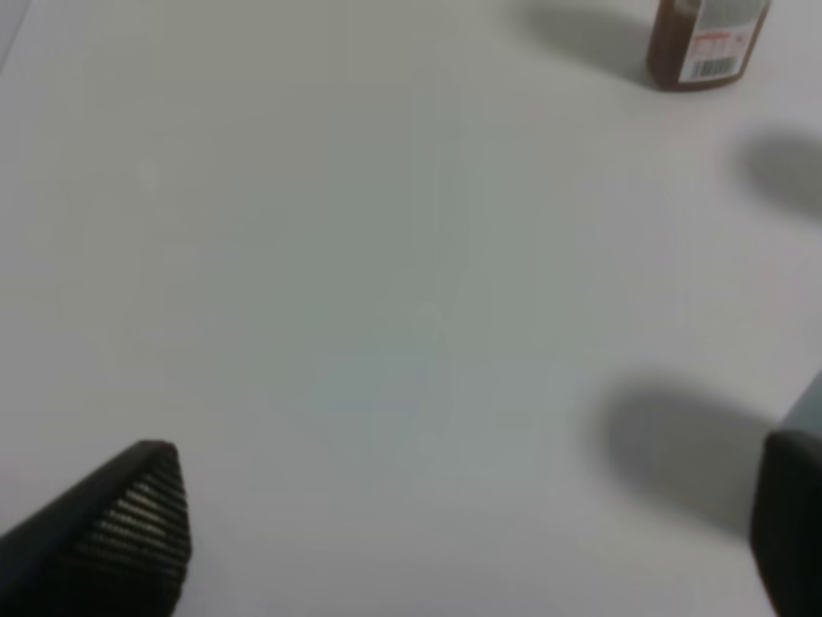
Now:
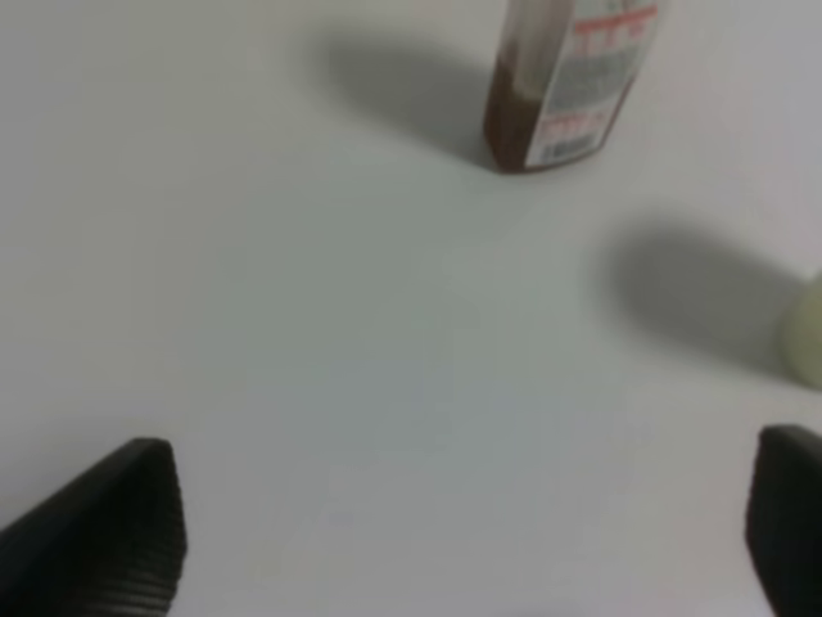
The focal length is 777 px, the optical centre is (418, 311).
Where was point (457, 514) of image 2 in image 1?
[619, 262]
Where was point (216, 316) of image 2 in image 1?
[458, 147]
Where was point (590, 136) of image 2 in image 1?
[732, 59]
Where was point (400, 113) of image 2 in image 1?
[588, 51]
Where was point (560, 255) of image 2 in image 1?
[703, 134]
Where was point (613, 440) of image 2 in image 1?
[736, 235]
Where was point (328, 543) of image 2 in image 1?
[529, 265]
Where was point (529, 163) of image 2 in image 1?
[682, 79]
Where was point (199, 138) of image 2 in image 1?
[450, 56]
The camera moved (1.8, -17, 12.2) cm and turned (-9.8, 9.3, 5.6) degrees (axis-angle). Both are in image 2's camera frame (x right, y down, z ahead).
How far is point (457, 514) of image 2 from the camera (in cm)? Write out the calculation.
In image 1: (619, 262)
Lens distortion: small
With the camera's turn undone = (619, 262) rotated by (9.8, -9.3, -5.6) degrees = (480, 116)
Disparity in y = 116 − 514 = -398 px
Pixels from centre = 116 − 311 = -195 px
Depth = (focal length × move down − pixels from centre × move ahead) ÷ disparity = (777 × (-17) − (-195) × 12.2) ÷ (-398) = (-13209 − (-2379)) ÷ (-398) = -10830 ÷ (-398) = 27.2 cm
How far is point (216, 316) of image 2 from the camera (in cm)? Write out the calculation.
In image 1: (458, 147)
Lens distortion: small
With the camera's turn undone = (458, 147) rotated by (9.8, -9.3, -5.6) degrees = (306, 3)
Disparity in y = 3 − 316 = -313 px
Pixels from centre = 3 − 311 = -308 px
Depth = (focal length × move down − pixels from centre × move ahead) ÷ disparity = (777 × (-17) − (-308) × 12.2) ÷ (-313) = (-13209 − (-3757.6)) ÷ (-313) = -9451.4 ÷ (-313) = 30.2 cm
